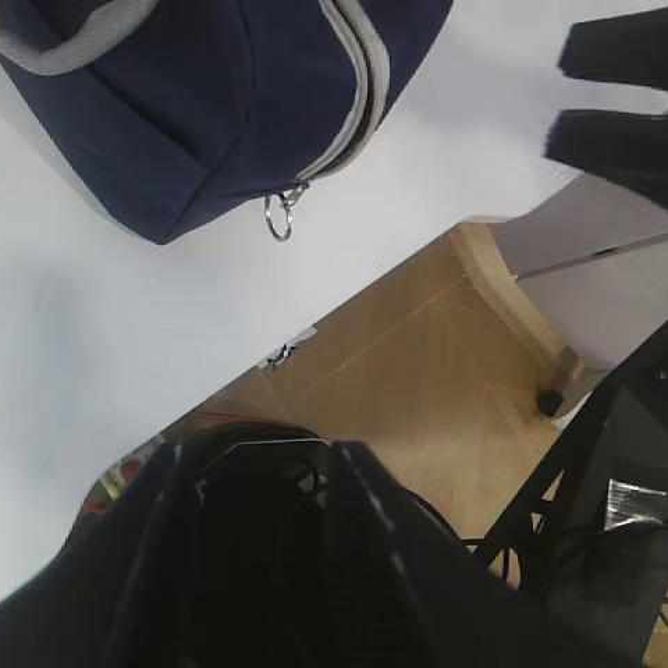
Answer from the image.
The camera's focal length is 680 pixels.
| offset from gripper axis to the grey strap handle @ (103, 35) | 56 mm left, 77 mm up |
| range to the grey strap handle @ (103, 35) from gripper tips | 190 mm |
